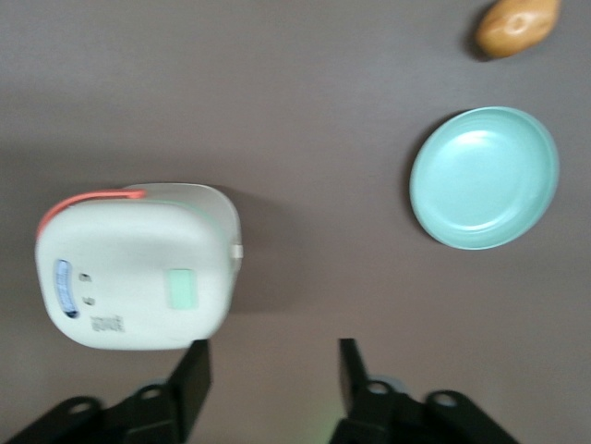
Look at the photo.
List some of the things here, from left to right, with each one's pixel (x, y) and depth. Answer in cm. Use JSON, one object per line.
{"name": "turquoise plate", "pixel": [485, 177], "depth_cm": 50.2}
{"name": "brown potato", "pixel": [510, 28], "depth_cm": 41.1}

